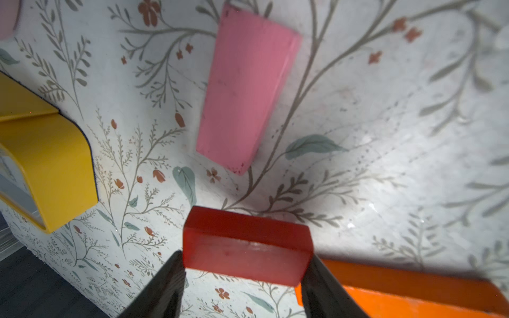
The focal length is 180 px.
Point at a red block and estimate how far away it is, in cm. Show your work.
Pixel: (234, 244)
Edges: (183, 235), (311, 257)
Size in pixels = sqrt((311 - 183)^2 + (257 - 235)^2) = 130 px
True size: about 5.9 cm
Depth = focal length * true size / size in pixels = 180 * 5.9 / 130 = 8.2 cm
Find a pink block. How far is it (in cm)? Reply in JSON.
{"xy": [257, 47], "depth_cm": 6.4}
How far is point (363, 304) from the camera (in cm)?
9.9
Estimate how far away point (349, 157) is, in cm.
8.4
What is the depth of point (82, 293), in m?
0.466
